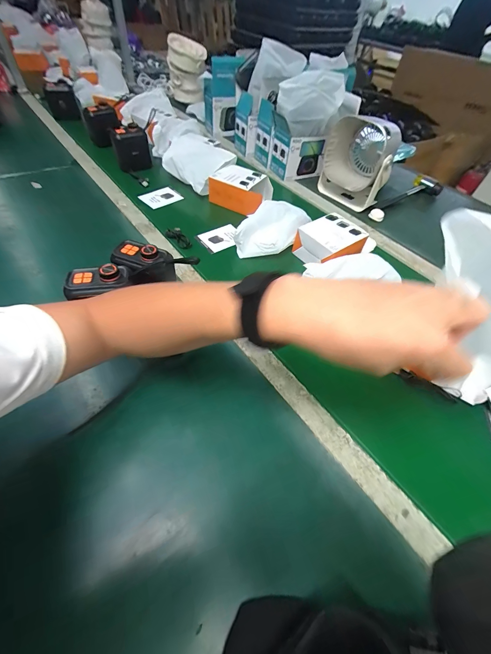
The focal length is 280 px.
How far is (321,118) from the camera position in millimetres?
723

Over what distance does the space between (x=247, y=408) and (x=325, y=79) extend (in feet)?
2.601

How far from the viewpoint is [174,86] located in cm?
111.6

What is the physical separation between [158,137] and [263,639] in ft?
3.475

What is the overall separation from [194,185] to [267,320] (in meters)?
0.635

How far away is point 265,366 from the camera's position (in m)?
0.431

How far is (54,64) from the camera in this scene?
57.08 inches

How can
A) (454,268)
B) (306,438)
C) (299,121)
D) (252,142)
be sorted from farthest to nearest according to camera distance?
1. (252,142)
2. (299,121)
3. (306,438)
4. (454,268)

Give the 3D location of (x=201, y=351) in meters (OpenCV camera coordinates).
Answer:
(-0.065, 0.037, 0.415)

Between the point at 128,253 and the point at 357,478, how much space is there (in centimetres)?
44.4

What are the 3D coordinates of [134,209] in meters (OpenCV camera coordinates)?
(-0.264, -0.281, 0.674)

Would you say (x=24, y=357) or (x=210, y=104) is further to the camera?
(x=210, y=104)

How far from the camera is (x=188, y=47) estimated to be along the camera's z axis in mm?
1033

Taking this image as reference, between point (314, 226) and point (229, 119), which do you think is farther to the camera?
point (229, 119)

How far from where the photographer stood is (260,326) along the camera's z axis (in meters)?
0.207

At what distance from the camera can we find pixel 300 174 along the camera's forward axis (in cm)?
83.1

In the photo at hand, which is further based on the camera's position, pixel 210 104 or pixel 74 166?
pixel 210 104

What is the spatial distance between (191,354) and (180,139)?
2.162ft

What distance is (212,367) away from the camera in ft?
1.323

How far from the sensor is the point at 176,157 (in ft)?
2.441

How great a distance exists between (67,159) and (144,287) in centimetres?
81.4

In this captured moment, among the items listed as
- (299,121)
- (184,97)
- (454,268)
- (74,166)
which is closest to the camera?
(454,268)

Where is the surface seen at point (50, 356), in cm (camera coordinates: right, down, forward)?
(-16.2, 2.4, 23.4)
